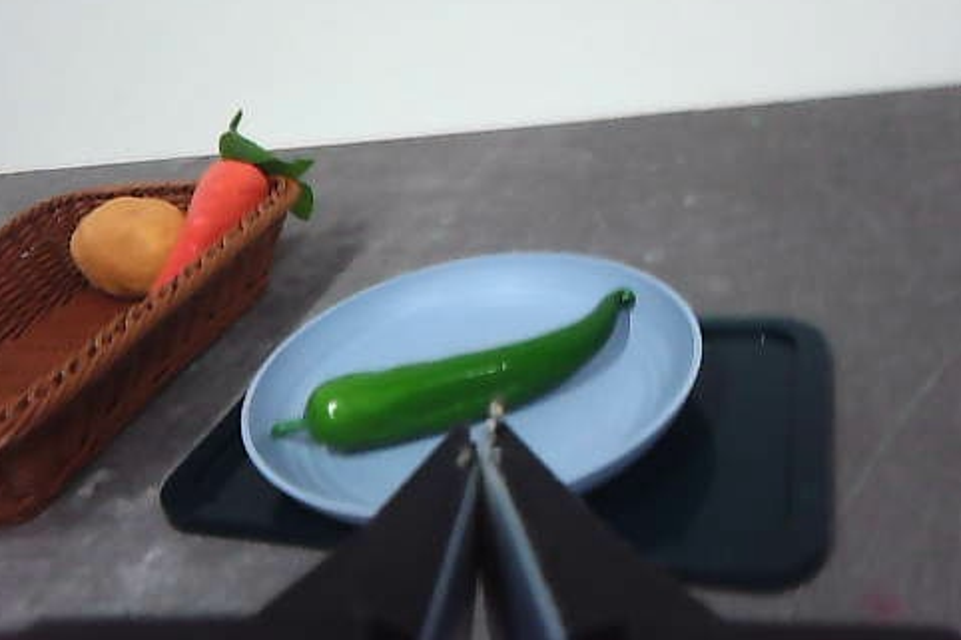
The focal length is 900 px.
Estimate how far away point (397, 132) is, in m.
0.805
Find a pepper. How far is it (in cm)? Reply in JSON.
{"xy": [455, 379], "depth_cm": 37.5}
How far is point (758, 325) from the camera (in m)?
0.412
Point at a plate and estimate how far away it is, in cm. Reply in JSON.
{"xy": [427, 323], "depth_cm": 45.6}
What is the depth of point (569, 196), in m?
0.609
